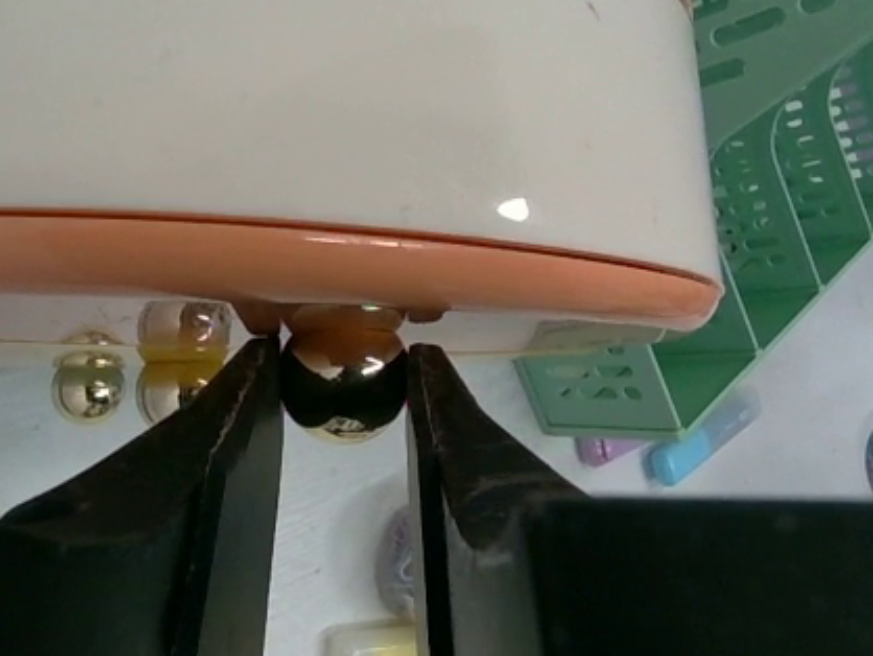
| camera-to-orange drawer near (x=207, y=255) distance | 9 cm |
